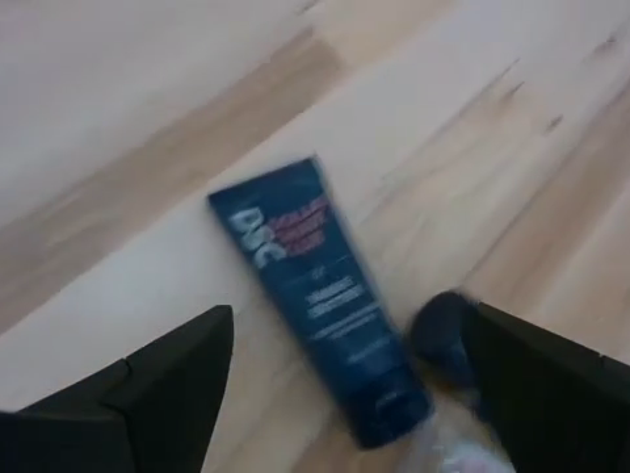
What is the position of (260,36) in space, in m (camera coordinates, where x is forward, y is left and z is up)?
(0.191, 0.024, 0.090)

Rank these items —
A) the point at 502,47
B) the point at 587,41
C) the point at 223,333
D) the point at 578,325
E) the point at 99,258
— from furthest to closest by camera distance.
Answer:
the point at 587,41, the point at 502,47, the point at 578,325, the point at 99,258, the point at 223,333

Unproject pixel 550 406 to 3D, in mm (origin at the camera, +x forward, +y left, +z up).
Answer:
(74, -41, -30)

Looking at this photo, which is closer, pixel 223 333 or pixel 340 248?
pixel 223 333

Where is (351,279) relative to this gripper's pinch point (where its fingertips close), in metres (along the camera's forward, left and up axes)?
(0.041, -0.003, 0.005)

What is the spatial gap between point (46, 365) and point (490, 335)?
0.433 ft

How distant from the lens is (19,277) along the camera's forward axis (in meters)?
0.139

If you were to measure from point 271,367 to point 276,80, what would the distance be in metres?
0.120

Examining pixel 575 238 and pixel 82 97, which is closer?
pixel 82 97

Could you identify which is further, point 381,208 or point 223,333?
point 381,208

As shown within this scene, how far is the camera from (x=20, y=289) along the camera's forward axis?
0.453 feet

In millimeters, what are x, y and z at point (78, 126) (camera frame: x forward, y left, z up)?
(158, 88, 41)

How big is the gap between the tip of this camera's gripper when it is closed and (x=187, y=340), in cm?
4.5

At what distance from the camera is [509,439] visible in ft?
0.284

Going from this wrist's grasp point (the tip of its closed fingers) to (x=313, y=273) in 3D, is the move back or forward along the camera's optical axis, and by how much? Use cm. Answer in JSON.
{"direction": "forward", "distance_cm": 3.8}

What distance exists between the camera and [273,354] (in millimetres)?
154

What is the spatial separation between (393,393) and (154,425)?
9.6cm

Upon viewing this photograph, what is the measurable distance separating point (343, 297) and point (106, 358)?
81mm

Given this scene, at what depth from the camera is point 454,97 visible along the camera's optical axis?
0.211 m

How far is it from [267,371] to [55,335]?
0.231 ft

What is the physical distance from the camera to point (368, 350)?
0.144 metres

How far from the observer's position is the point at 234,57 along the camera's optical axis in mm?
184

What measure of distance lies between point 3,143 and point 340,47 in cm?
14.4

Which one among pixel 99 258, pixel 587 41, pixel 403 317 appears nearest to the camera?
pixel 99 258

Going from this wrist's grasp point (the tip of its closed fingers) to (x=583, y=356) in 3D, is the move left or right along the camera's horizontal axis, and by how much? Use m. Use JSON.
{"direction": "right", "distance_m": 0.037}

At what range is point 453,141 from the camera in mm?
203

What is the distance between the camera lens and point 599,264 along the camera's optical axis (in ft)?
0.676
